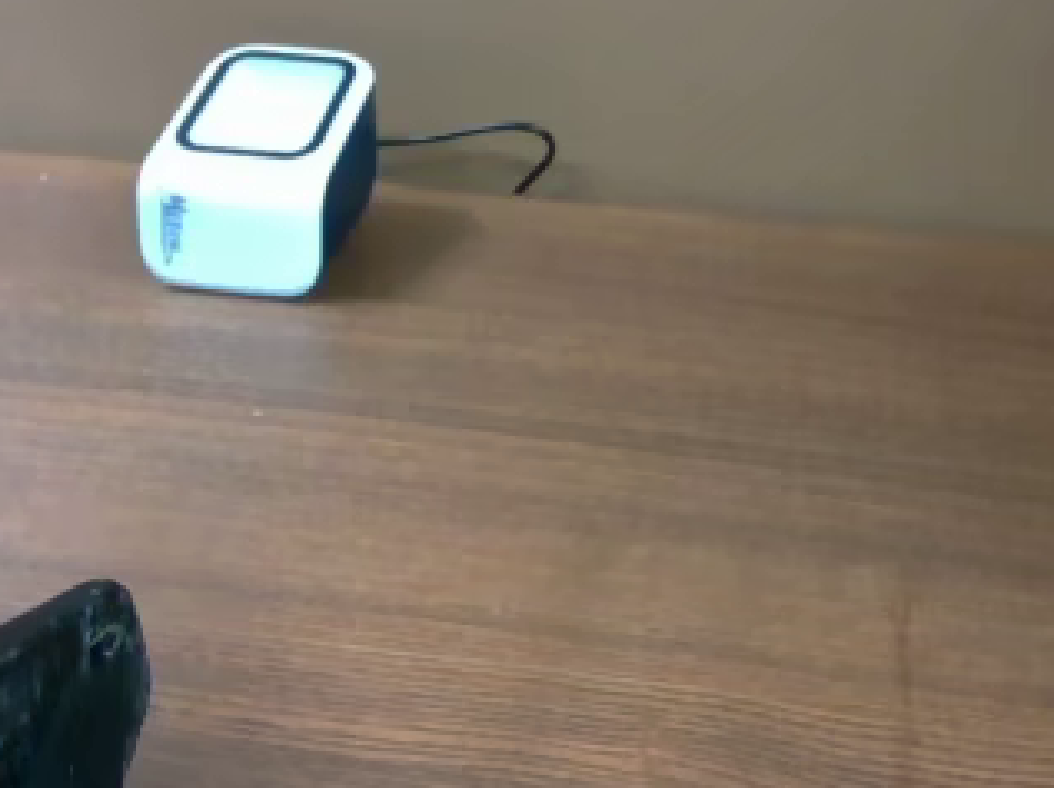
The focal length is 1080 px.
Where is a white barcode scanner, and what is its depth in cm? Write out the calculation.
Position in the image: (257, 177)
Edge pixels: (147, 156), (375, 182)
Apparent span = √((375 - 147)² + (182 - 156)²) = 229 px
Real span ≈ 10.7 cm
Depth = focal length · real span / apparent span = 1080 · 10.7 / 229 = 50.5 cm
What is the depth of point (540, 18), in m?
0.60
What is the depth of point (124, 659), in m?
0.09
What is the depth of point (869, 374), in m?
0.48
